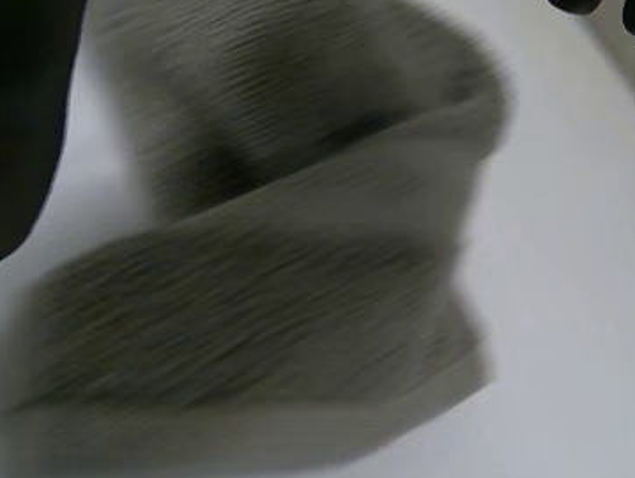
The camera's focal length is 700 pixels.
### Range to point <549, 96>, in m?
Its depth is about 0.566 m.

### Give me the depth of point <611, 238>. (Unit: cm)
Maybe 48.2 cm.

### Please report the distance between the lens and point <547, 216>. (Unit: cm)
Somewhere near 44.9 cm.

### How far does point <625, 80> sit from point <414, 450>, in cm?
Around 55.2 cm.

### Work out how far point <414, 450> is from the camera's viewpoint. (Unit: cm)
Estimated at 27.3 cm.

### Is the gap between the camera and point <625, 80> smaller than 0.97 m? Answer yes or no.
Yes

